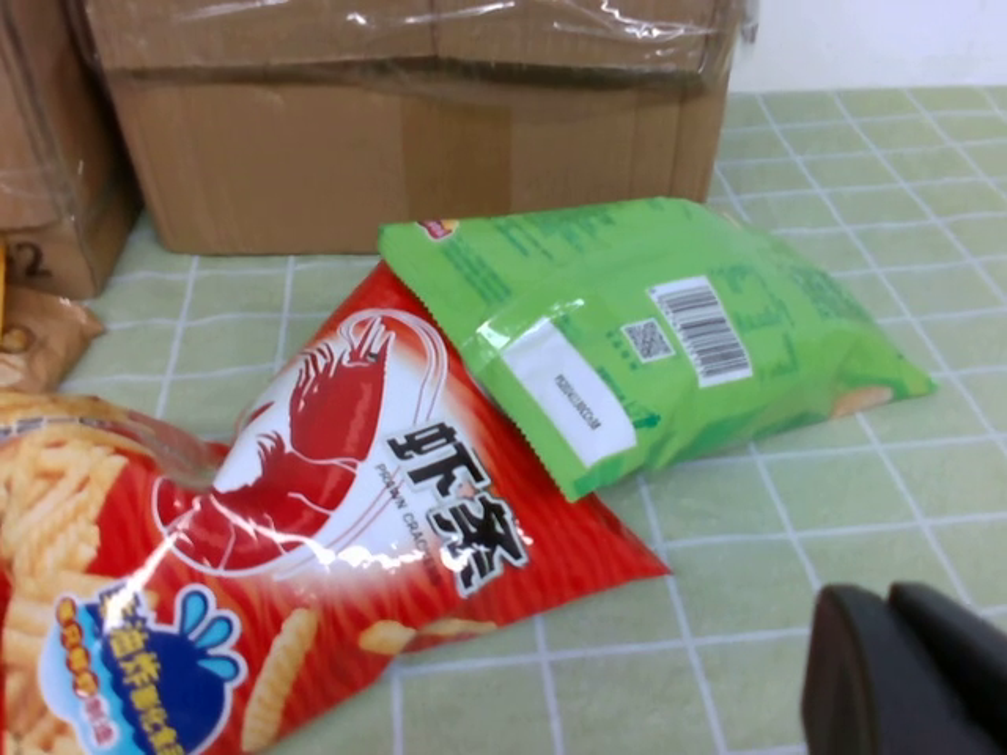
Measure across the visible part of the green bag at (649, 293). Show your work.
Actual span: about 9.6 cm
Endpoints: (622, 203), (698, 455)
Span in pixels = sqrt((698 - 622)^2 + (455 - 203)^2) = 263 px
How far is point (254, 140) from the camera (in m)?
0.44
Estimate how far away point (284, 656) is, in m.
0.26
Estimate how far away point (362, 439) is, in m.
0.28
